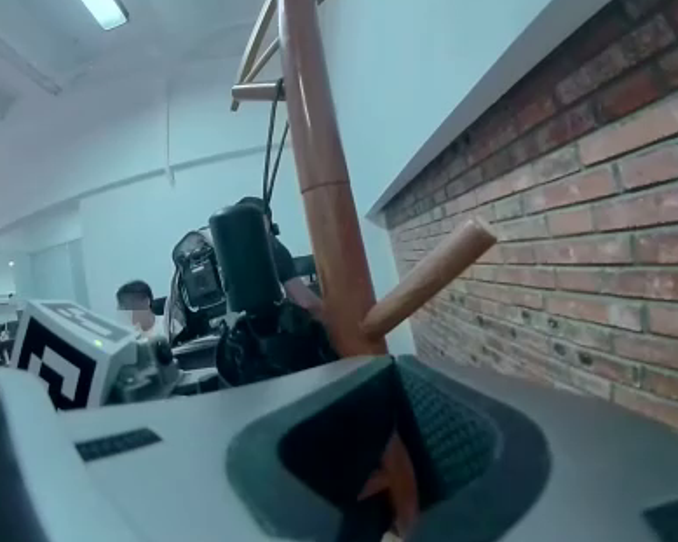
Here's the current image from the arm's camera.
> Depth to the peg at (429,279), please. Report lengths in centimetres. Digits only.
11.7
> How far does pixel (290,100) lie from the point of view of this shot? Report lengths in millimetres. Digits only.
157
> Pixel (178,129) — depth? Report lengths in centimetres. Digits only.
188.8
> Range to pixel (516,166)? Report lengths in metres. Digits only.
0.470
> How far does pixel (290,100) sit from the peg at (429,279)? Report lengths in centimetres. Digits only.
14.7
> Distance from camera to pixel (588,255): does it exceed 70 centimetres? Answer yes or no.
No.
